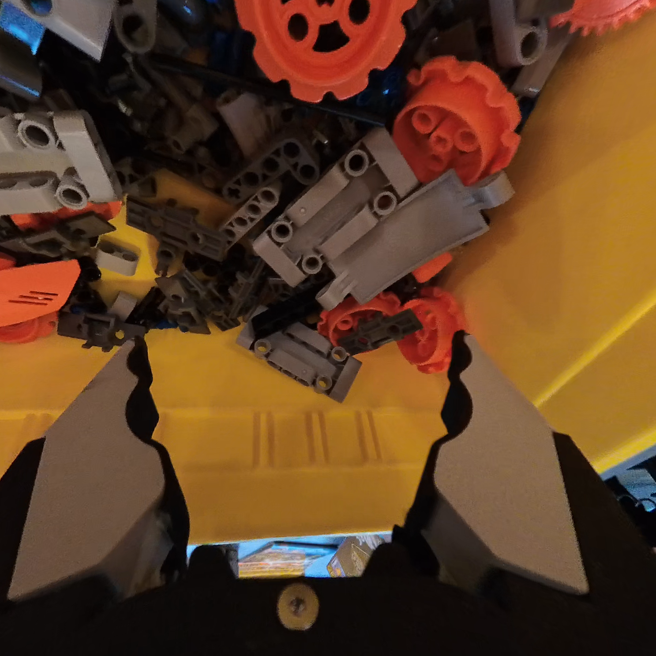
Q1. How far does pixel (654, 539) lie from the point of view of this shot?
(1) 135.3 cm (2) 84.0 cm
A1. (1) 135.3 cm

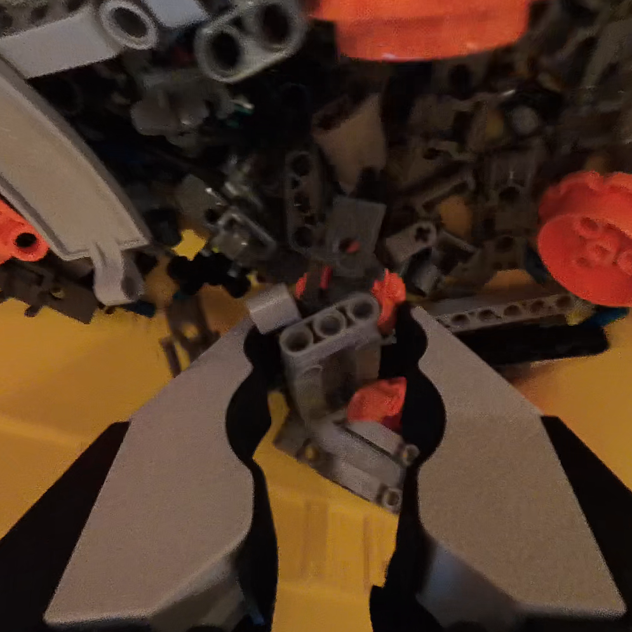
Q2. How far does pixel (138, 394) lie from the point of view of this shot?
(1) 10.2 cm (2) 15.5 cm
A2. (2) 15.5 cm

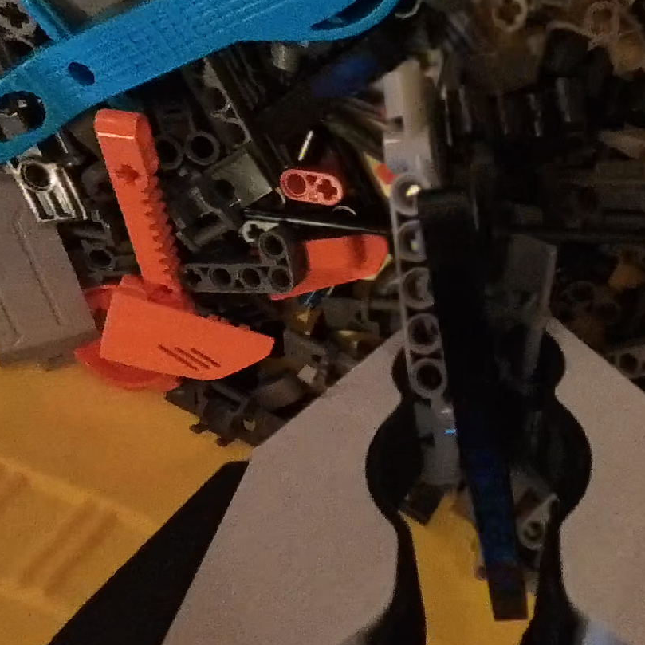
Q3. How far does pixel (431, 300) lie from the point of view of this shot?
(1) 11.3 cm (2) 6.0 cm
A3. (1) 11.3 cm

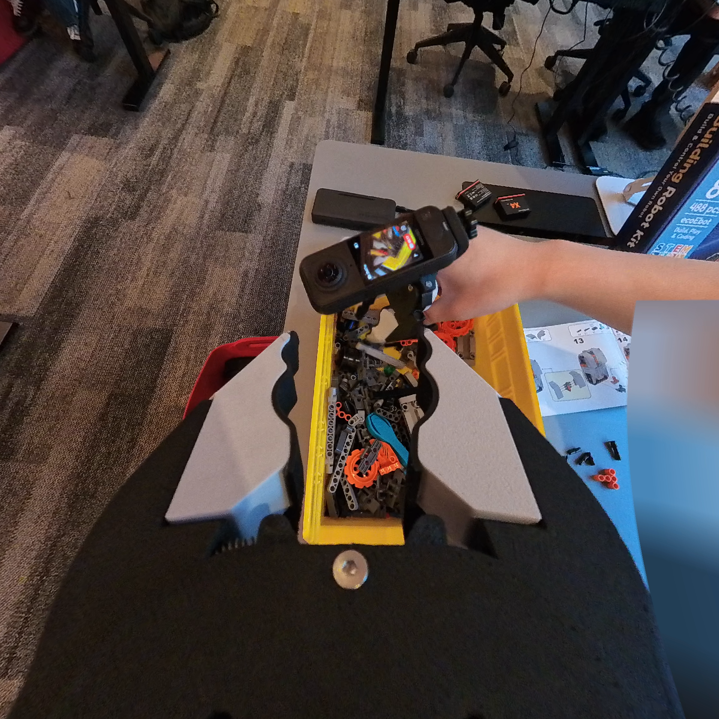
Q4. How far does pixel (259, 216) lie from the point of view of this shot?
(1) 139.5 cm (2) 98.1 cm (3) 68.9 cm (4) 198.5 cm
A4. (1) 139.5 cm

